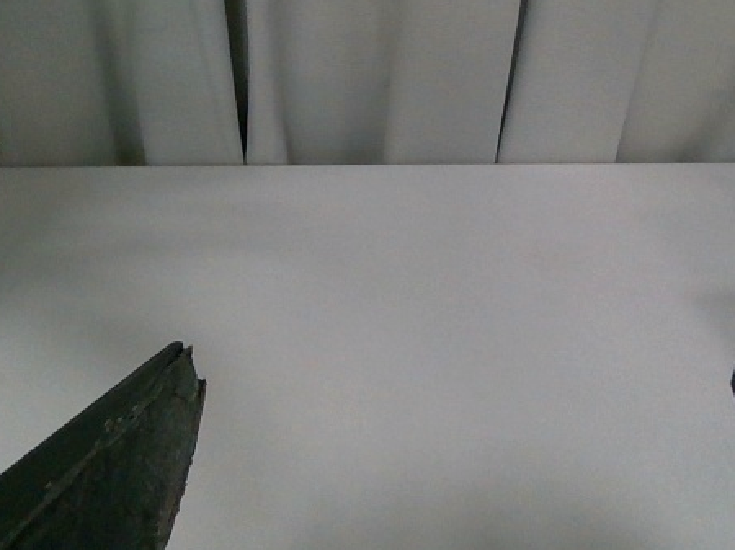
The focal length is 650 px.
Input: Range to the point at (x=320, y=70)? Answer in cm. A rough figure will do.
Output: 49 centimeters, roughly.
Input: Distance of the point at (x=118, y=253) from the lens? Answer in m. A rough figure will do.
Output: It's roughly 0.43 meters from the lens.
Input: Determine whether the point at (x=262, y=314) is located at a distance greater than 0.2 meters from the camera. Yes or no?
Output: Yes.
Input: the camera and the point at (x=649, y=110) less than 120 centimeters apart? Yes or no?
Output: Yes.
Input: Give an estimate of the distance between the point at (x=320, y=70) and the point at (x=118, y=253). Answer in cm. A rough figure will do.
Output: Estimated: 20 centimeters.
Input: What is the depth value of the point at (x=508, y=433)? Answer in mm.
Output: That's 325 millimeters.
